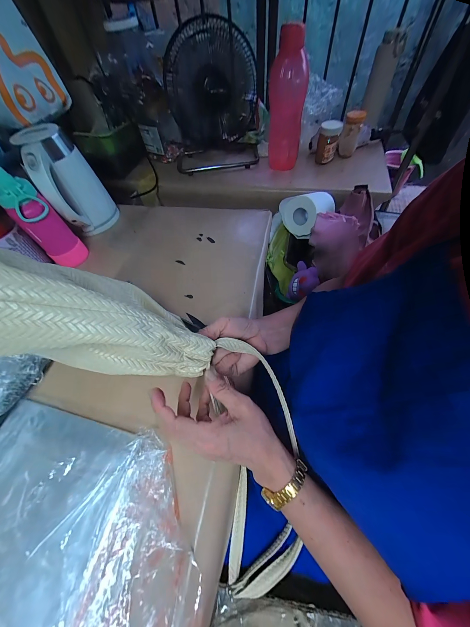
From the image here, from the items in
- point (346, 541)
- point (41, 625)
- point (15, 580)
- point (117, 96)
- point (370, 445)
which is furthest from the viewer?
point (117, 96)

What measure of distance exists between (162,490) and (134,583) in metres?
0.086

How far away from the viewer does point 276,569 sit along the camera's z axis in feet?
1.014

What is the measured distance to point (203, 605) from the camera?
247 millimetres

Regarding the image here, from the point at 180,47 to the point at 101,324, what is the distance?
2.617ft

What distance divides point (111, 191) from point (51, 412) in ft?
2.412

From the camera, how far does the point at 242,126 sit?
0.957m

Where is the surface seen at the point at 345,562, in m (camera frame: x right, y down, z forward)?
(0.105, 0.238, 0.217)

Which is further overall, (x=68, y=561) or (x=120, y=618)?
(x=68, y=561)

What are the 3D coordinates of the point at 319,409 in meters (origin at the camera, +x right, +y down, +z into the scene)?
(0.092, 0.105, 0.249)

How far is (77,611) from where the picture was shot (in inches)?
9.60

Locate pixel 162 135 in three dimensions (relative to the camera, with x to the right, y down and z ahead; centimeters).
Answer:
(-27.5, -67.0, 85.3)

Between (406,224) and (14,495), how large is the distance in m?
0.603

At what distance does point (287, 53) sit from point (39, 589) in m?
1.094

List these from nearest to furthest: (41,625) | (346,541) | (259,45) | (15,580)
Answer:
(346,541), (41,625), (15,580), (259,45)

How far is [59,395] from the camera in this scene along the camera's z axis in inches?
15.25

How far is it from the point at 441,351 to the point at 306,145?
103.4cm

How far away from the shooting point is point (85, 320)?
7.93 inches

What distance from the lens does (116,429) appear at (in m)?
0.346

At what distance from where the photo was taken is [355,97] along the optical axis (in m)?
1.887

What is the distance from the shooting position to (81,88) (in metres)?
0.712

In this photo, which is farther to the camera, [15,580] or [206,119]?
[206,119]

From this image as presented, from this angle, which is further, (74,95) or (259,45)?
(259,45)
